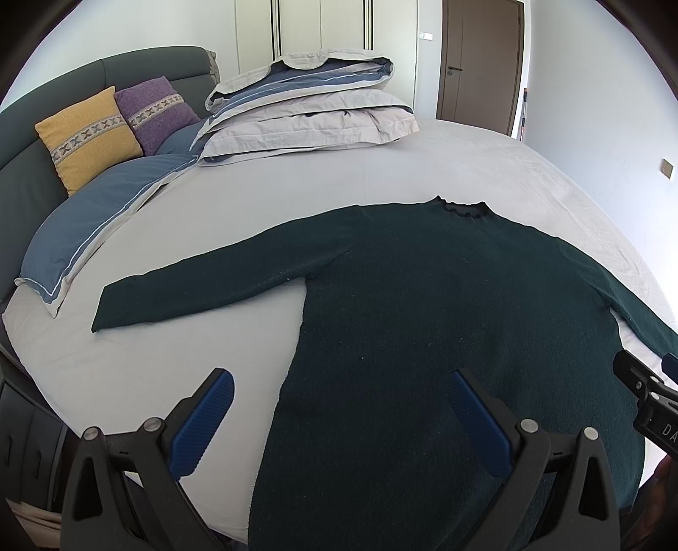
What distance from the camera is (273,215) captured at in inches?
16.74

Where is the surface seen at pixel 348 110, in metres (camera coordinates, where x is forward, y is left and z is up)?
(0.636, -0.025, 0.533)

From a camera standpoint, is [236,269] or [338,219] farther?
[338,219]

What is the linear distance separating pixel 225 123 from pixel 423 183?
629mm

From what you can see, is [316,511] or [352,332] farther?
[352,332]

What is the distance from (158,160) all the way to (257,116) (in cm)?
36.9

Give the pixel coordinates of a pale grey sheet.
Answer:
[297, 187]

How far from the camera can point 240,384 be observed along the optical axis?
0.220 metres

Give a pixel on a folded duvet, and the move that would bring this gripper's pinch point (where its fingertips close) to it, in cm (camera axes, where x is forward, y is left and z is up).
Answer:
[305,106], offset (49.8, 10.1, 58.2)

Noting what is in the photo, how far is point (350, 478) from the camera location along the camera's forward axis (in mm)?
151

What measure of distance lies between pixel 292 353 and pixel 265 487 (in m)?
0.131

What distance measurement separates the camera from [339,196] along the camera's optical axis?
1.518 feet

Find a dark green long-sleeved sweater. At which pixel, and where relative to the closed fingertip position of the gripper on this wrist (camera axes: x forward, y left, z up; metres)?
(424,305), offset (0.135, -0.090, 0.018)

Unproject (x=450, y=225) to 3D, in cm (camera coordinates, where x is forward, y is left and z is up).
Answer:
(36.5, -17.1, 9.9)

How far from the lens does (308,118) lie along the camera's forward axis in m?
0.637

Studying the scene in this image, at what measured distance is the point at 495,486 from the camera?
5.12 inches

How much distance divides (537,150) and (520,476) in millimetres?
2733

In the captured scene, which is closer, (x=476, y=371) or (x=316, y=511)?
(x=316, y=511)

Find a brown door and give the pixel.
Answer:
(479,64)

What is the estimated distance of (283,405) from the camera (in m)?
0.198

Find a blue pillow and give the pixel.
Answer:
[93, 229]

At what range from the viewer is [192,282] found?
11.70 inches
